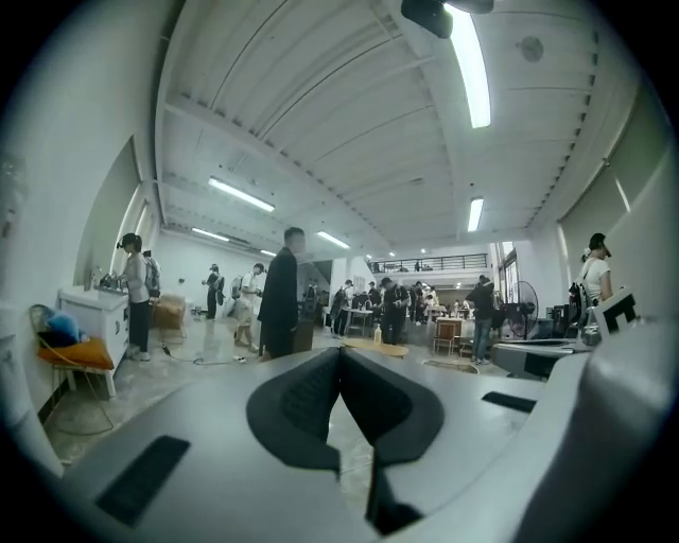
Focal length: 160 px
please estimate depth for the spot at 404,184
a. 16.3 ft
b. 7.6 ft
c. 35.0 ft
b
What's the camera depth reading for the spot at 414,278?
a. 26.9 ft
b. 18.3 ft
b
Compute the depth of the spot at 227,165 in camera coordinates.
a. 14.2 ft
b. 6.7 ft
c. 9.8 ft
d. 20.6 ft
b
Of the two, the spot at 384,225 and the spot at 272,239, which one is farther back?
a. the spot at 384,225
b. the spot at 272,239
b
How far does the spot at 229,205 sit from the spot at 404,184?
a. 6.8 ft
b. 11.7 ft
b
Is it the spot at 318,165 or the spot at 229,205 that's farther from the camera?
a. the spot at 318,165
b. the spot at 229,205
b
